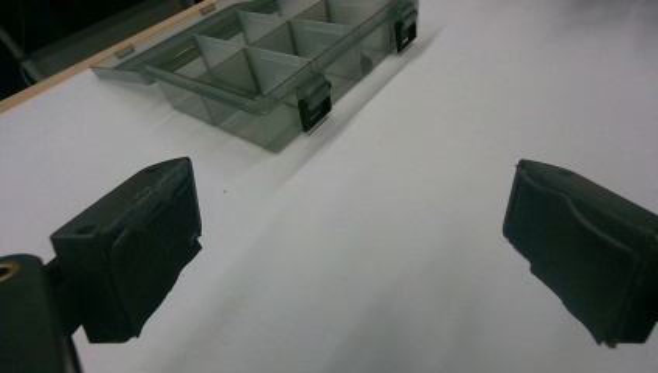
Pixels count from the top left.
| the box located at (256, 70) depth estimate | 24.4 cm. |
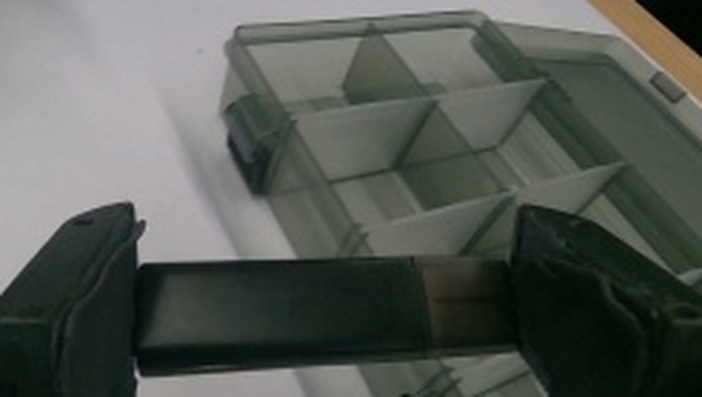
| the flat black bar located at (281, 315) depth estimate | 8.3 cm. |
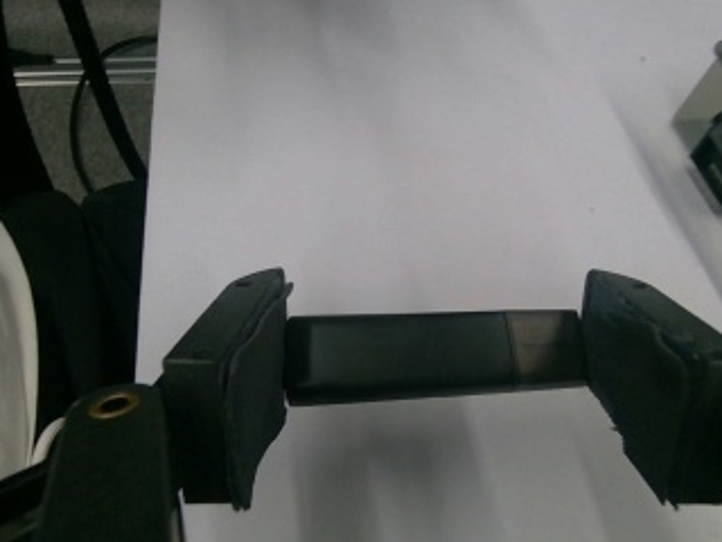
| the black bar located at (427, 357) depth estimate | 8.4 cm. |
